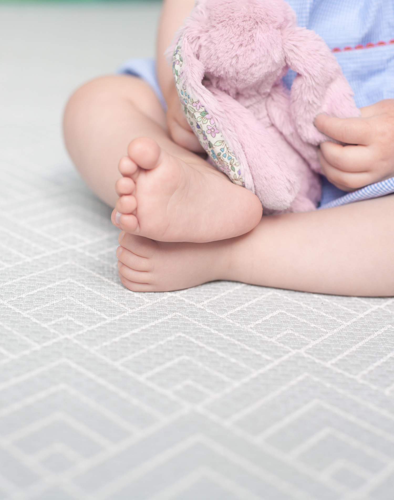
The bunny's long ear seen at (207, 111) — depth?

roughly 66.1cm

Okay, the point at (93, 381) versus the point at (324, 293): which one's closer to the camera?

the point at (93, 381)

Along the viewing direction, how far away is the point at (250, 177)?

roughly 67.8cm

How far into the scene is the point at (335, 21), counting from the camera?

roughly 76.7cm

